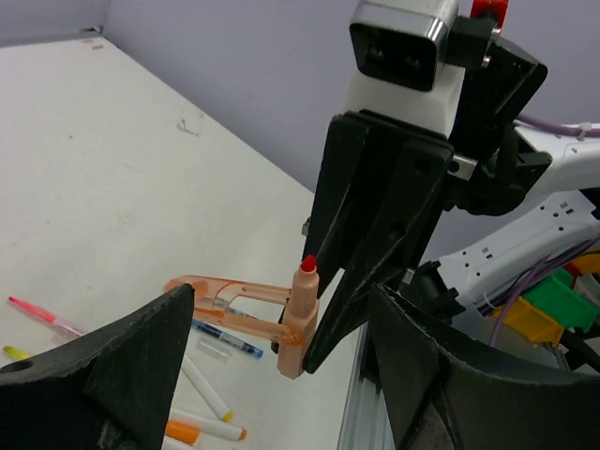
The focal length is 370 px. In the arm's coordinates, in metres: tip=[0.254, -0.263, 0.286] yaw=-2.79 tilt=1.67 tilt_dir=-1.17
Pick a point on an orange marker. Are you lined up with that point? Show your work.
Orange marker: pixel (301, 313)
Going straight down, the gripper lands at: (249, 330)
Error right in the picture ≈ 0.016 m
Error up in the picture ≈ 0.002 m
Picture right, in the arm's axes = (cos(yaw), sin(yaw)) = (cos(-2.79), sin(-2.79)) = (-0.939, -0.344)
Picture up, in the arm's axes = (-sin(yaw), cos(yaw)) = (0.344, -0.939)
Move = error right * picture right + error up * picture up = 0.016 * (-0.939, -0.344) + 0.002 * (0.344, -0.939) = (-0.014, -0.007) m
Target = tip + move = (0.254, -0.263) + (-0.014, -0.007) = (0.240, -0.270) m
Distance to move = sqrt((-0.014)^2 + (-0.007)^2) = 0.016 m
Lined up (within 0.02 m)? 0.016 < 0.02, so yes
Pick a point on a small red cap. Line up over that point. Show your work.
Small red cap: pixel (309, 264)
Going straight down, the gripper lands at: (249, 330)
Error right in the picture ≈ 0.008 m
Error up in the picture ≈ 0.010 m
Picture right, in the arm's axes = (cos(yaw), sin(yaw)) = (cos(-2.79), sin(-2.79)) = (-0.939, -0.344)
Picture up, in the arm's axes = (-sin(yaw), cos(yaw)) = (0.344, -0.939)
Move = error right * picture right + error up * picture up = 0.008 * (-0.939, -0.344) + 0.010 * (0.344, -0.939) = (-0.004, -0.012) m
Target = tip + move = (0.254, -0.263) + (-0.004, -0.012) = (0.250, -0.275) m
Distance to move = sqrt((-0.004)^2 + (-0.012)^2) = 0.013 m
Lined up before the move (within 0.02 m)? 0.013 < 0.02, so yes
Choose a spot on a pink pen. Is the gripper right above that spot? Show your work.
Pink pen: pixel (49, 318)
Going straight down, the gripper lands at: (249, 330)
Error right in the picture ≈ -0.114 m
Error up in the picture ≈ 0.107 m
Picture right, in the arm's axes = (cos(yaw), sin(yaw)) = (cos(-2.79), sin(-2.79)) = (-0.939, -0.344)
Picture up, in the arm's axes = (-sin(yaw), cos(yaw)) = (0.344, -0.939)
Move = error right * picture right + error up * picture up = -0.114 * (-0.939, -0.344) + 0.107 * (0.344, -0.939) = (0.144, -0.061) m
Target = tip + move = (0.254, -0.263) + (0.144, -0.061) = (0.398, -0.324) m
Distance to move = sqrt(0.144^2 + (-0.061)^2) = 0.156 m
Lined up (within 0.02 m)? 0.156 >= 0.02, so no
